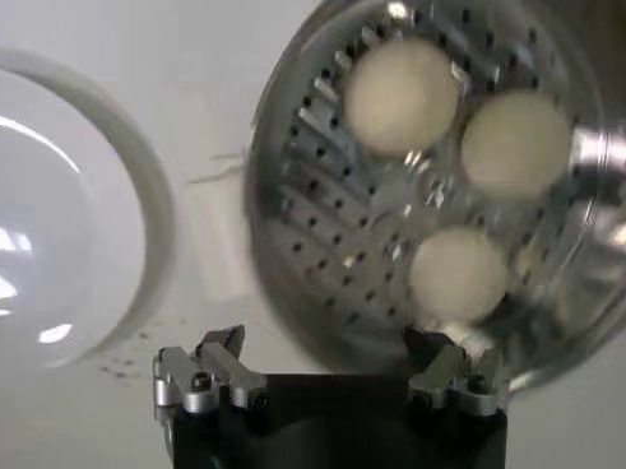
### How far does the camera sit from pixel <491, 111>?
roughly 12 in

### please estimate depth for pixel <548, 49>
roughly 12 in

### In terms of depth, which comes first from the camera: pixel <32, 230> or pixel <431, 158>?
pixel <431, 158>

